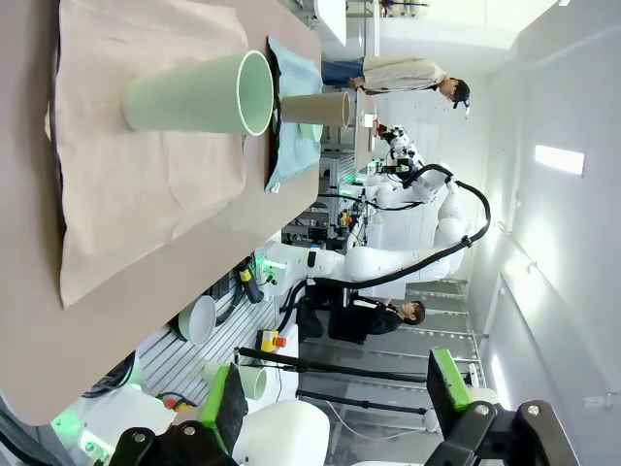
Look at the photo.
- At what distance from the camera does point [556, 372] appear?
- That's 2.35 meters.
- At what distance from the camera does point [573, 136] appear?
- That's 2.30 meters.
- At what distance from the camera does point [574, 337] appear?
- That's 2.16 meters.
